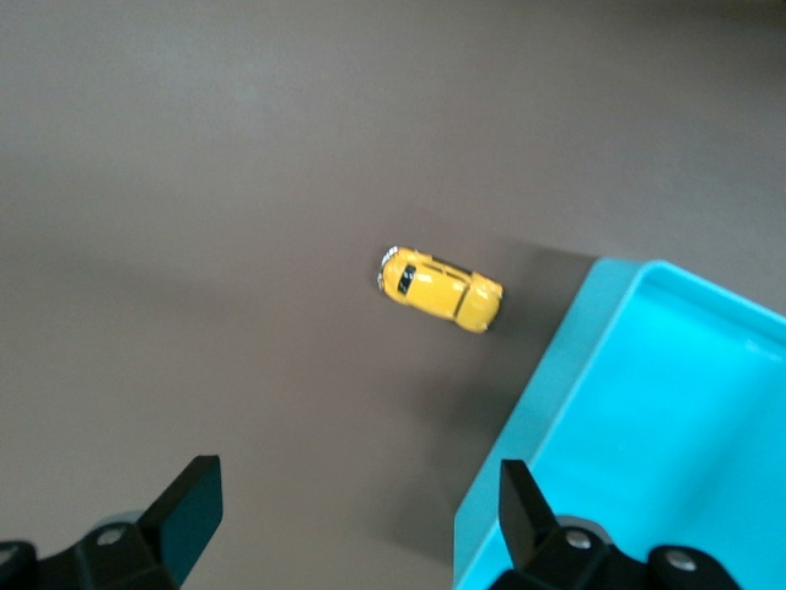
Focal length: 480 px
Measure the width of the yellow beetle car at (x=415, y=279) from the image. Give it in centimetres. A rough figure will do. 5cm.
